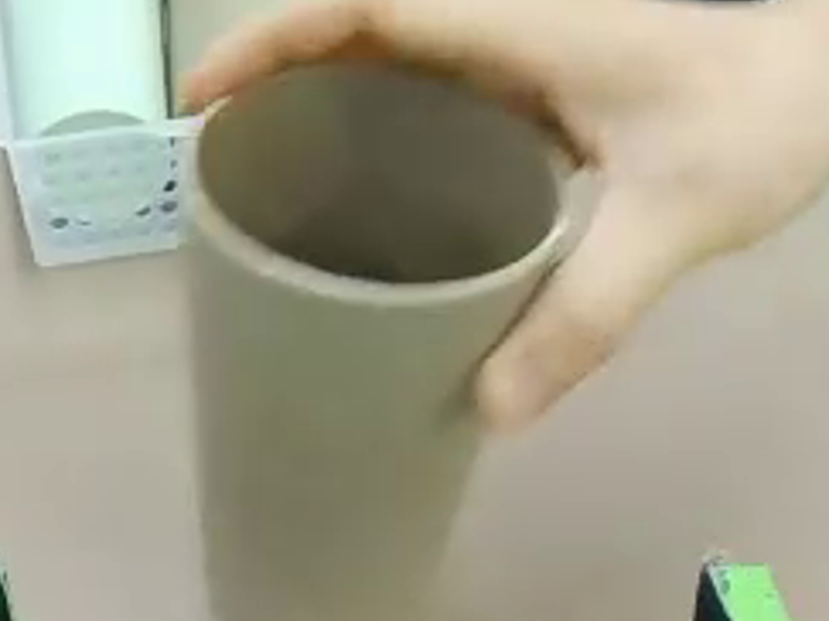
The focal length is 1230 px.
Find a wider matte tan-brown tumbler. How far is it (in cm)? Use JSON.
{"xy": [376, 206], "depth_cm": 32.0}
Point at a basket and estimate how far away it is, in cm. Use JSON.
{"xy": [104, 196], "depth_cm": 51.7}
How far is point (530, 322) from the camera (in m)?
0.262
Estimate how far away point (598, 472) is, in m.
0.456
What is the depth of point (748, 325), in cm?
52.2
